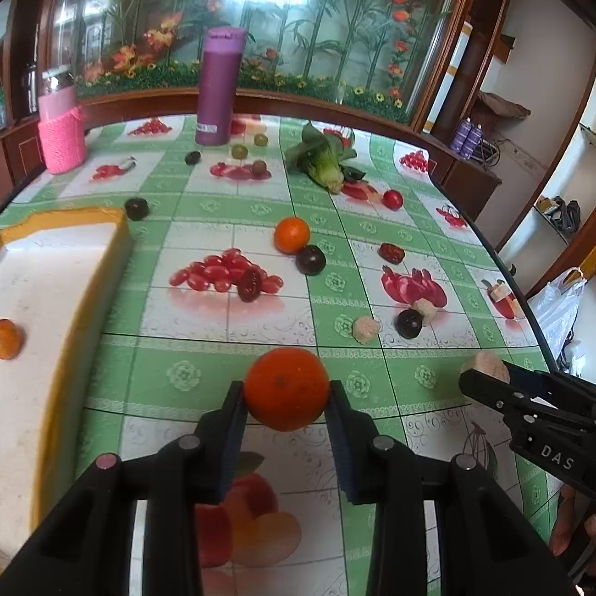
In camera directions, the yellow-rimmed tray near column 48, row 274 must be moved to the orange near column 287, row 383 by 8.8in to the right, 2.5in down and 3.7in back.
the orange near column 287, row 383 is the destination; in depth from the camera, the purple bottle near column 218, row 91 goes closer
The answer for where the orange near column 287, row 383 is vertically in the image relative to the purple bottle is down.
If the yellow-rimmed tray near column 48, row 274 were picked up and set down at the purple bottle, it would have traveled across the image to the right.
